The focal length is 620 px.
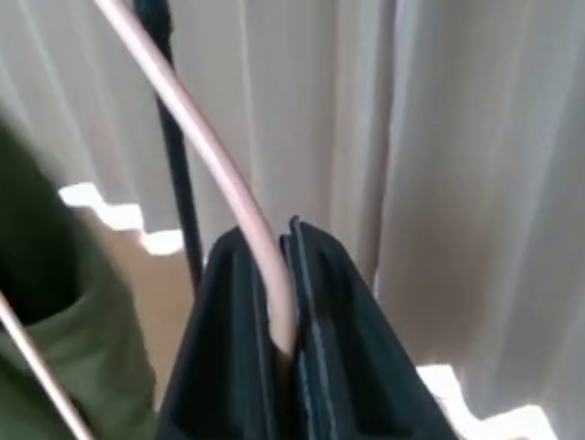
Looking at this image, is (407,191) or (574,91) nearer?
(574,91)

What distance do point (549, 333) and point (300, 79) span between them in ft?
1.608

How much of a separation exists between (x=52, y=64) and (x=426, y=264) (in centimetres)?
72.3

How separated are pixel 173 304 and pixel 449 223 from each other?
66.5 cm

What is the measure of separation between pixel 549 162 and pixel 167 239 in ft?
2.756

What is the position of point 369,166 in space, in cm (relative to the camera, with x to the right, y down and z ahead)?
(10.1, -7.1, 86.5)

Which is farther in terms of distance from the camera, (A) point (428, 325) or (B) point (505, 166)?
(A) point (428, 325)

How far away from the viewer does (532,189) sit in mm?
760

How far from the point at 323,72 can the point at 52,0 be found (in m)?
0.480

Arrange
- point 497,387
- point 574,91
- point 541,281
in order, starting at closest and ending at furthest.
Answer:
point 574,91
point 541,281
point 497,387

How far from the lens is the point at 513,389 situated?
1.028 meters

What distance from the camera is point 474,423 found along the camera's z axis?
1080mm

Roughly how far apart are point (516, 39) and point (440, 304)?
0.452 m

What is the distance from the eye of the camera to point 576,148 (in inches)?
27.22

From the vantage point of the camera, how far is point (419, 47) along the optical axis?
0.701 meters

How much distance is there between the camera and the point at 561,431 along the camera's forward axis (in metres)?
1.038

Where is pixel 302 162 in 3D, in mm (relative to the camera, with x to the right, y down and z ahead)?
(11, -81, 908)

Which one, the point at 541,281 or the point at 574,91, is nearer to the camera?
the point at 574,91

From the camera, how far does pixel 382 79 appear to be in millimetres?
768

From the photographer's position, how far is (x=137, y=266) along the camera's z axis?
138.3cm

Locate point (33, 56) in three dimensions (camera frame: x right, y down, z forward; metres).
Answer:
(-0.464, -0.292, 1.098)

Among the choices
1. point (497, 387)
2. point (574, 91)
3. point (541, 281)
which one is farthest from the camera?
point (497, 387)

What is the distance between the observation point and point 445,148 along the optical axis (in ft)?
2.514
